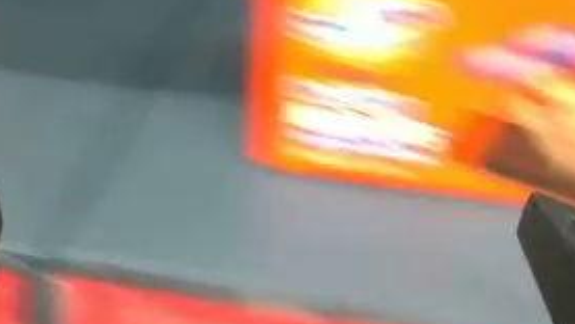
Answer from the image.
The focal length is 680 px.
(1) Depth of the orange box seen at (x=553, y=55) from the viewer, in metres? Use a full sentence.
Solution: The range from the camera to the orange box seen at (x=553, y=55) is 0.290 metres.
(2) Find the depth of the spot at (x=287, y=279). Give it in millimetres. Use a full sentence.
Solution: The camera is separated from the spot at (x=287, y=279) by 262 millimetres.
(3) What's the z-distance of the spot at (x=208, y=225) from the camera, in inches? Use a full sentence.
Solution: From where the picture was taken, the spot at (x=208, y=225) is about 11.1 inches away.
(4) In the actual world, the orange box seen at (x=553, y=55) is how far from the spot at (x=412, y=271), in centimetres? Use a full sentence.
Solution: Between the orange box seen at (x=553, y=55) and the spot at (x=412, y=271), the distance is 10.5 centimetres.
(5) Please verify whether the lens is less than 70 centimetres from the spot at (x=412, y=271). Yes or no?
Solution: yes
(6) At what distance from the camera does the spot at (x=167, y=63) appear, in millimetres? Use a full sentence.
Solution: Relative to the camera, the spot at (x=167, y=63) sits at a depth of 385 millimetres.
